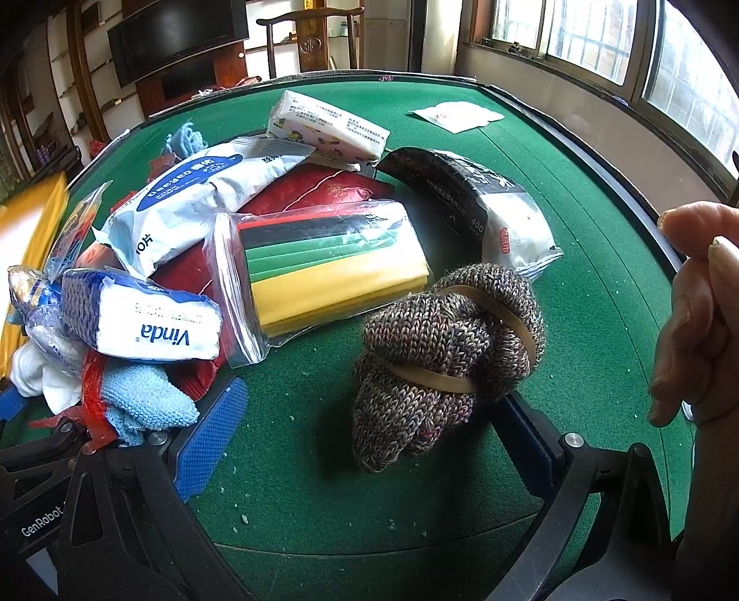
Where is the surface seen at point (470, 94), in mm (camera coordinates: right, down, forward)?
(210, -417, 426)

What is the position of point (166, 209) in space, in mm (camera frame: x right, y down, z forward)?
(-101, -48, 113)

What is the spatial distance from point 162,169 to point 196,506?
0.685 feet

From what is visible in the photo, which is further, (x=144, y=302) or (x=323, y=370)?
(x=323, y=370)

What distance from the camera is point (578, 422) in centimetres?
10.2

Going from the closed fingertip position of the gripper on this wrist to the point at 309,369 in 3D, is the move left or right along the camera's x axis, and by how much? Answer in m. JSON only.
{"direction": "left", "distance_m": 0.026}

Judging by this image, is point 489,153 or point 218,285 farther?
point 489,153

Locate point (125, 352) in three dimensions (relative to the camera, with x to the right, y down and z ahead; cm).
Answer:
(-7.1, 1.5, 6.2)

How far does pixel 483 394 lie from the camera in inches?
3.45

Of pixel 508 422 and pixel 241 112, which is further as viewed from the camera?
pixel 241 112

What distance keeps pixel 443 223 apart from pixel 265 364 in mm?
131

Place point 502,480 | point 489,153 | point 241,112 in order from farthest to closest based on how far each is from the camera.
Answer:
point 241,112 → point 489,153 → point 502,480

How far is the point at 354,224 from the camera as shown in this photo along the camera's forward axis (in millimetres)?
125

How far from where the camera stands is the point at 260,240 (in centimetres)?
11.1

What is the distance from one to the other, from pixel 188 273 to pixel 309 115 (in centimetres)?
11.2

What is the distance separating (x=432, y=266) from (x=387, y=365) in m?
0.082

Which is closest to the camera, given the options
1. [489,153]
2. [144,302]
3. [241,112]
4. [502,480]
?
[144,302]

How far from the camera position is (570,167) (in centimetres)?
25.7

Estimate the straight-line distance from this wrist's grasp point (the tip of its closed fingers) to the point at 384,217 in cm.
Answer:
7.8

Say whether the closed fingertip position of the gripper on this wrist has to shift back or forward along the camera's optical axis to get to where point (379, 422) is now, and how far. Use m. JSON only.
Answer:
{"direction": "back", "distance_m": 0.050}

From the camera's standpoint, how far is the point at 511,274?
0.284 ft

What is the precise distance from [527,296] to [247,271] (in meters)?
0.104

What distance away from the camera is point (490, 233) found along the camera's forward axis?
12.4 cm

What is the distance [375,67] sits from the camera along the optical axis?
1.608 meters

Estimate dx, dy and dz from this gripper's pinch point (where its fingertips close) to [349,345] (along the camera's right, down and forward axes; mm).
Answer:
(-8, -17, 1)

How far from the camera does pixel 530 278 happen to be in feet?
0.429

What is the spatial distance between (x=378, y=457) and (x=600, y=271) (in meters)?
0.203
